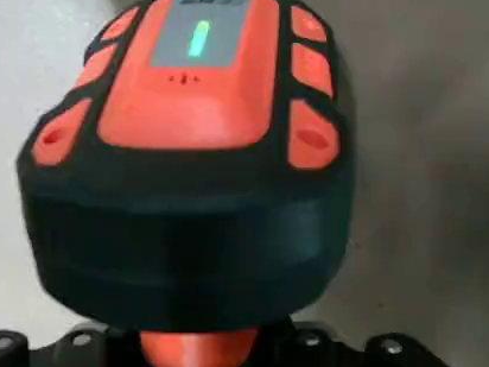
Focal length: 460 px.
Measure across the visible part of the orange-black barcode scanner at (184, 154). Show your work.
True span ≈ 5.8 cm
Endpoints: (23, 146), (353, 164)
Span in the image = √((353 - 23)² + (164 - 146)²) = 330 px
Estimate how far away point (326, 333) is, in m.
0.11
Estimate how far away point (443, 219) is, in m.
0.23
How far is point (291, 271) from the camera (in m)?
0.07
